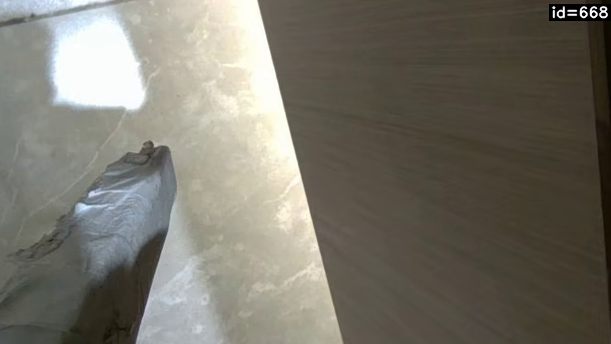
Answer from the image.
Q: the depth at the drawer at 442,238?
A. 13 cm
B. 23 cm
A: B
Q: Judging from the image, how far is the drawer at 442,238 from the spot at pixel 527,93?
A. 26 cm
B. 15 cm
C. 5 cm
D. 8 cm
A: D
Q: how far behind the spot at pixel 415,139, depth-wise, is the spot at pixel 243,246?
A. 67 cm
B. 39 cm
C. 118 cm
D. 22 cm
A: B
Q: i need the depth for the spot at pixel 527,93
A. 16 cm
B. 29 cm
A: A
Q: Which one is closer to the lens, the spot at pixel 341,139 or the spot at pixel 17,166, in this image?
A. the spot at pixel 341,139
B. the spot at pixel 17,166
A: A
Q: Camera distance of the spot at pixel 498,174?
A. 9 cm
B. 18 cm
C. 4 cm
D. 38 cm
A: B
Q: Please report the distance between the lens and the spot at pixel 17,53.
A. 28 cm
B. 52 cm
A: B
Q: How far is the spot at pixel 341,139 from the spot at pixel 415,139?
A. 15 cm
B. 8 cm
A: B
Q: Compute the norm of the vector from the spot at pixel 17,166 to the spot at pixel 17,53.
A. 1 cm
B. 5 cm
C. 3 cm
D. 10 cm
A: D
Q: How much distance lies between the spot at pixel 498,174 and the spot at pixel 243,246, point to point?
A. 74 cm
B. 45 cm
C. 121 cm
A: B
